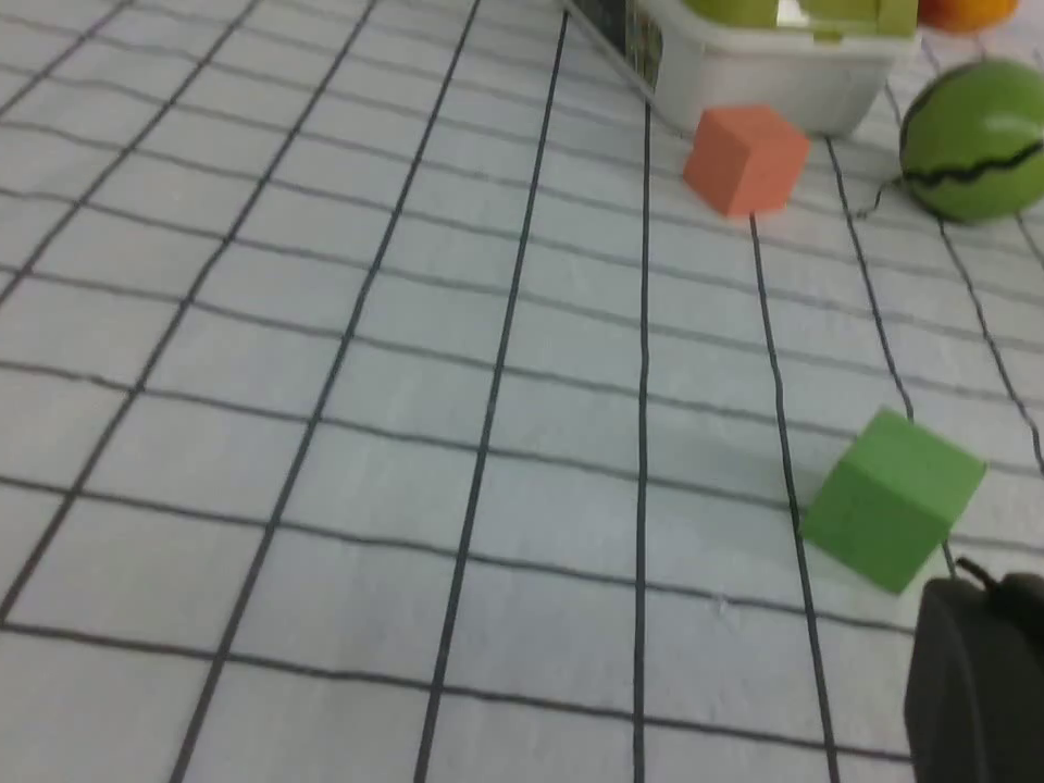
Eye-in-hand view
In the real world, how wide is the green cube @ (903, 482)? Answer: I'd estimate 0.033 m.
